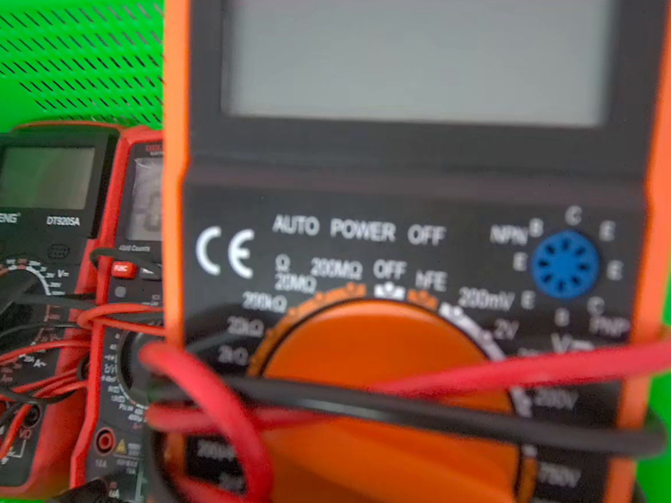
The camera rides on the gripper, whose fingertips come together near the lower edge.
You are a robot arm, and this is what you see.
What depth would a depth sensor at the camera report for the orange multimeter at [429, 98] (cm)?
Answer:
5.6 centimetres
How much should the hand move in the plane at right angles to the fingers to point right at the orange multimeter at [429, 98] (cm)?
Answer:
Right 0.7 centimetres and up 8.3 centimetres
